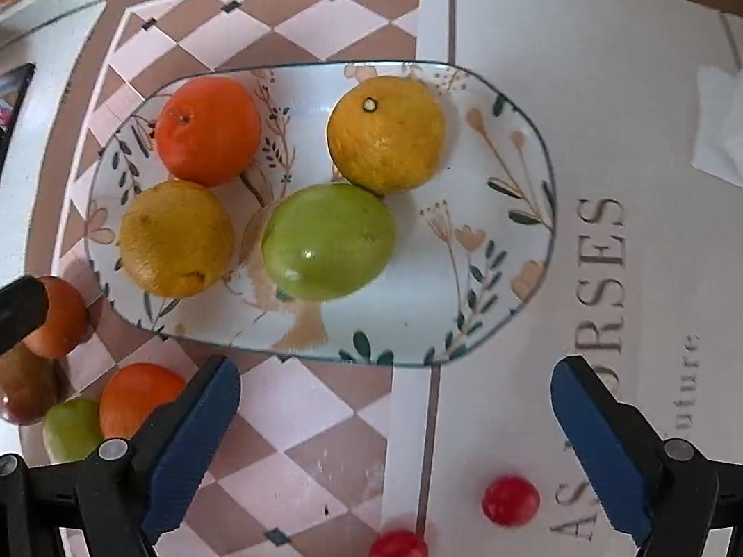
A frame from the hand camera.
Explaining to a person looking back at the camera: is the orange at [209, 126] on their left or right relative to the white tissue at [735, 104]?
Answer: right
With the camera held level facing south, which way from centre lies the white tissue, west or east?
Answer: west
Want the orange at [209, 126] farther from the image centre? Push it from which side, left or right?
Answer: right
